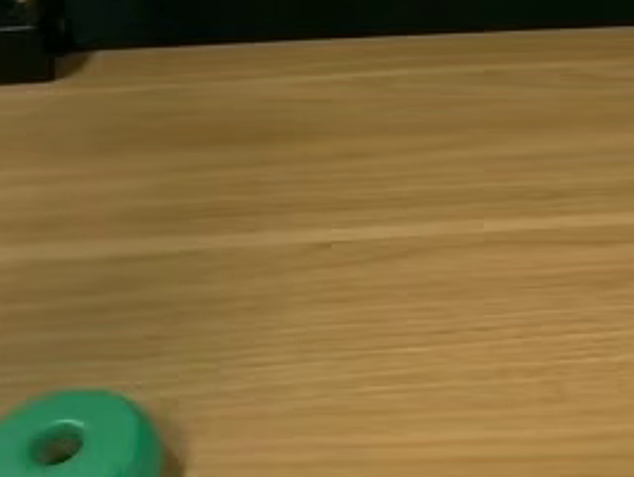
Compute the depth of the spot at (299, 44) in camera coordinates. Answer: Its depth is about 61.5 cm.
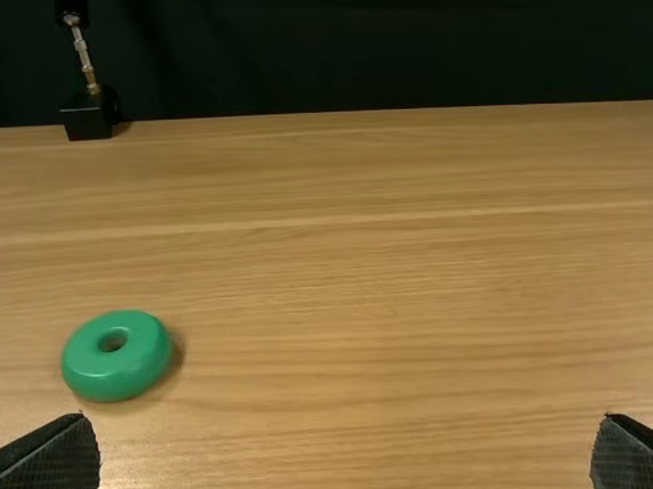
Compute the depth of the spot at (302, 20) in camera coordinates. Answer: Its depth is about 64.7 cm.
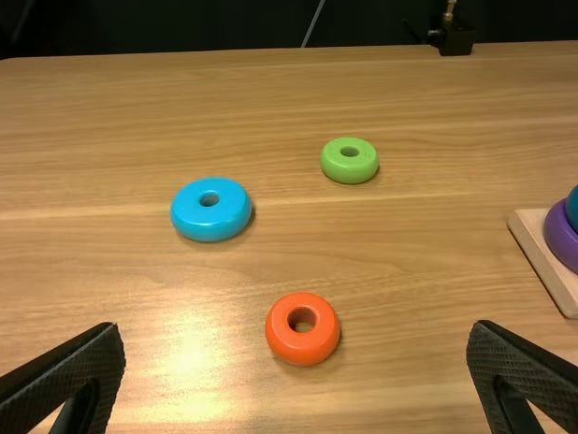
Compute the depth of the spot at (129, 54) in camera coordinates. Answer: Its depth is about 55.6 cm.
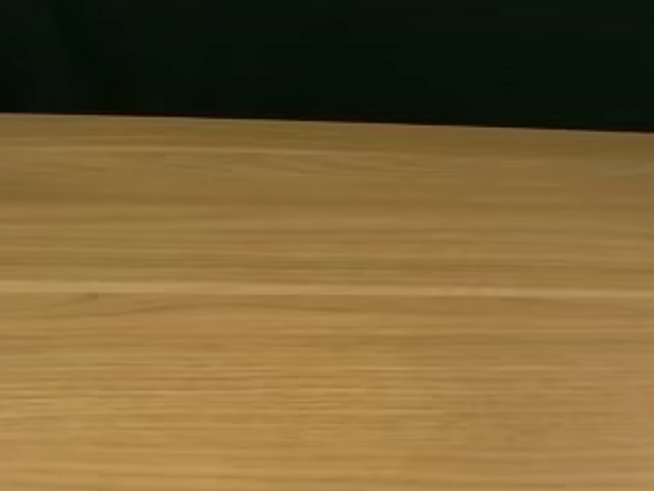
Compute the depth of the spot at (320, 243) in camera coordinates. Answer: Its depth is about 46.7 cm.
